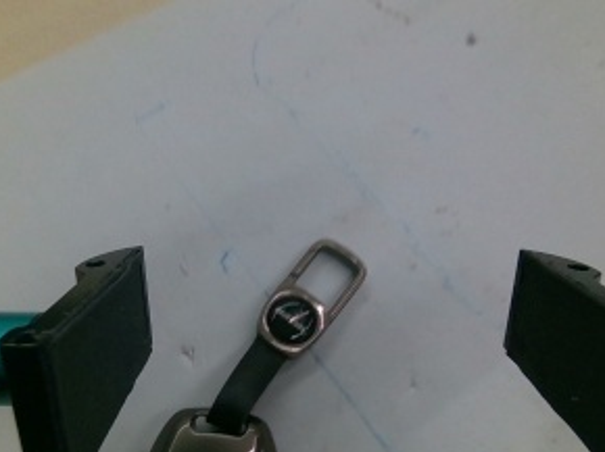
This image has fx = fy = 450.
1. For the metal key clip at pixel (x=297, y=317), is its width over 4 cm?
no
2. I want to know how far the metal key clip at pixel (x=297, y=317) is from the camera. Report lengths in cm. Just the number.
14.5
